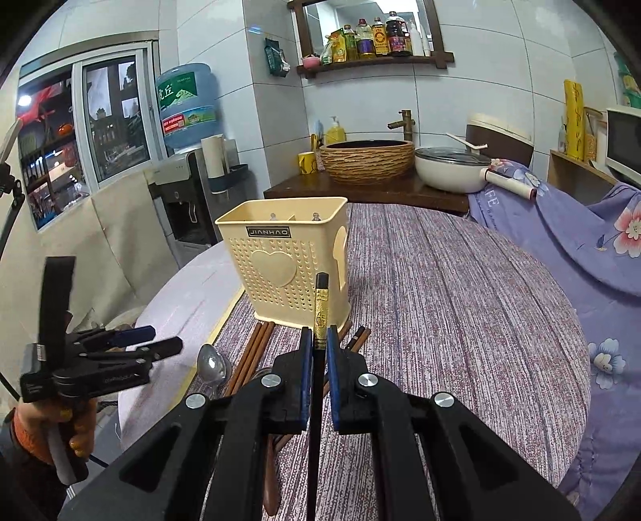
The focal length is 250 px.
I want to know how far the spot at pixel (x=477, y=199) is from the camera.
~64.6 cm
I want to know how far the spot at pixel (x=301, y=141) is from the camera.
~114.6 cm
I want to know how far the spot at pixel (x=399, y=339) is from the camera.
~27.8 cm
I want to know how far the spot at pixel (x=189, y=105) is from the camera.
~72.4 cm
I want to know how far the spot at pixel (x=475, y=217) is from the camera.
~62.9 cm
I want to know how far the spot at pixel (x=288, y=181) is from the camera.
~106.9 cm
